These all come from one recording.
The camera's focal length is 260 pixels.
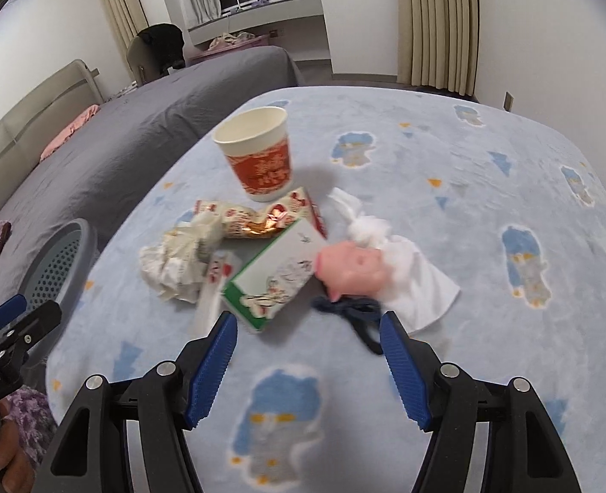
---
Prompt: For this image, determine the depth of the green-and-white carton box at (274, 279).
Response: 173mm

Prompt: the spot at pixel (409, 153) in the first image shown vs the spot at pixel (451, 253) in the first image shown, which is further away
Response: the spot at pixel (409, 153) in the first image shown

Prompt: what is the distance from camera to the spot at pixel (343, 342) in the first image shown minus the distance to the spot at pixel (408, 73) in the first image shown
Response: -1226mm

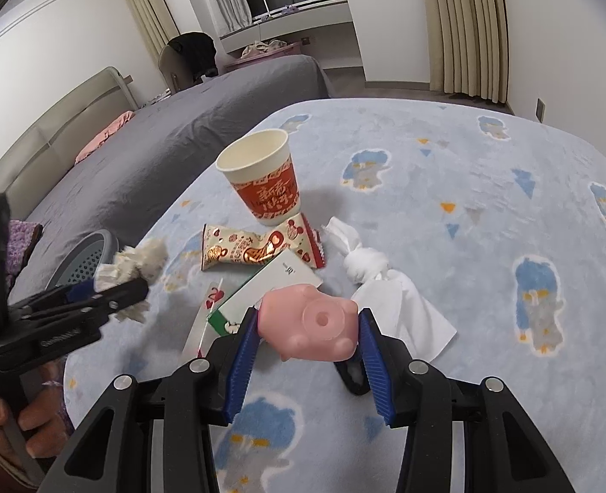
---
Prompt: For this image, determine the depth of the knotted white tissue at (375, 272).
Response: 177mm

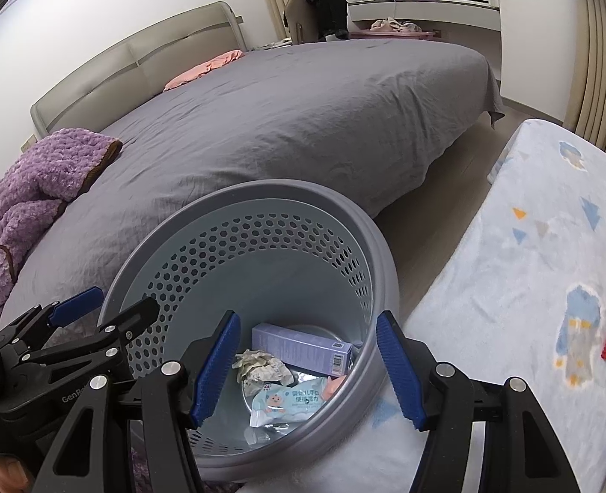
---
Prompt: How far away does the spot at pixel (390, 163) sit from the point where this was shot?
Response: 502mm

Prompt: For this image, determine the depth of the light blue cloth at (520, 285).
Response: 140mm

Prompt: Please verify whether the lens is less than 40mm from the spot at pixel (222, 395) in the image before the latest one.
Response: nope

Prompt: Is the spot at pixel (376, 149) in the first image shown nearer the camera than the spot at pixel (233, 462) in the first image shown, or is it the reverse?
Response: the spot at pixel (233, 462) in the first image shown

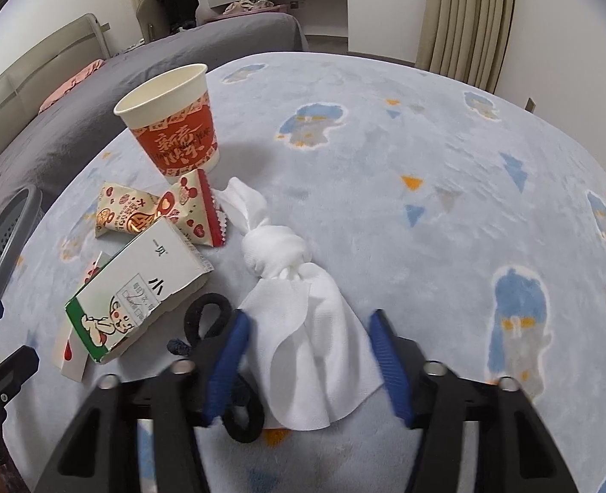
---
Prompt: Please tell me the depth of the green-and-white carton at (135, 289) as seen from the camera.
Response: 108mm

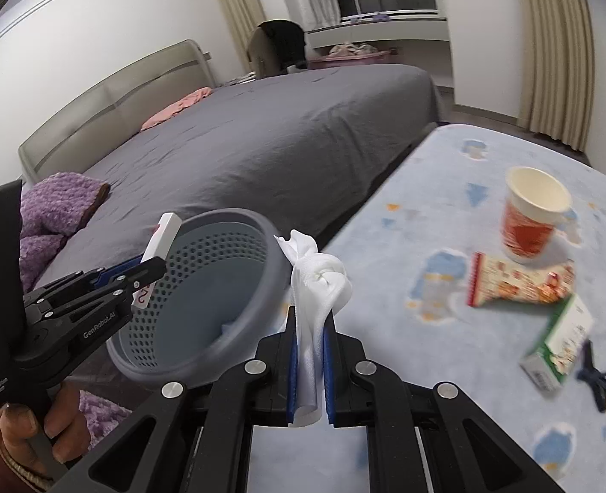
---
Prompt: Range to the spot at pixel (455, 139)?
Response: 400mm

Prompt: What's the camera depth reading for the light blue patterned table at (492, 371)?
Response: 148mm

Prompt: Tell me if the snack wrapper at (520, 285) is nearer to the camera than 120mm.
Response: nope

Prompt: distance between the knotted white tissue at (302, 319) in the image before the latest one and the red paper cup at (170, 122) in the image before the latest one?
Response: 146mm

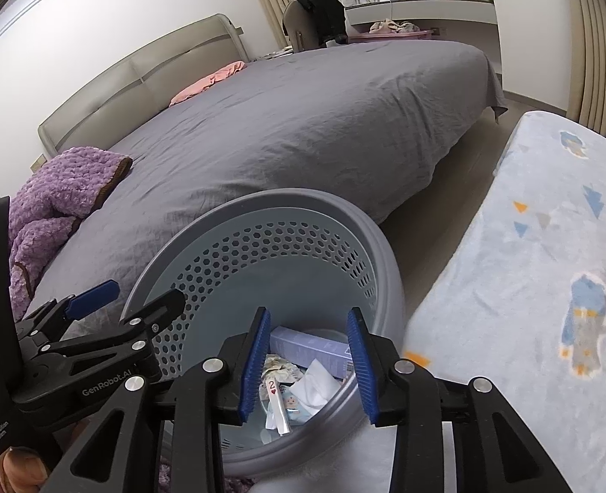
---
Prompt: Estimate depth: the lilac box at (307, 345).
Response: 365mm

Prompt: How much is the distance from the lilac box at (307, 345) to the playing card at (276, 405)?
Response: 100mm

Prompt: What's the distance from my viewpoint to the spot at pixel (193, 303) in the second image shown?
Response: 232mm

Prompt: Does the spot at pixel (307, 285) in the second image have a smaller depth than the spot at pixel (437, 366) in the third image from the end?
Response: nope

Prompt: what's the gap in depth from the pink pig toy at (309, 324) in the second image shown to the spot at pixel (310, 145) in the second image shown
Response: 263mm

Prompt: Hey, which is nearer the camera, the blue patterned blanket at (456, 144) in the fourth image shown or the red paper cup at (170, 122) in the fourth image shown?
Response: the red paper cup

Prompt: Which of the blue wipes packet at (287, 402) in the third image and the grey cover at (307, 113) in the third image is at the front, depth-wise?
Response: the blue wipes packet

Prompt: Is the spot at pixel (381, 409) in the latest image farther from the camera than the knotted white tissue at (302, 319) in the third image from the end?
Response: nope

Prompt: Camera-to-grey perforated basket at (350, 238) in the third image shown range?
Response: 209mm

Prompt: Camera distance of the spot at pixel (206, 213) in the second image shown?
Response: 322mm

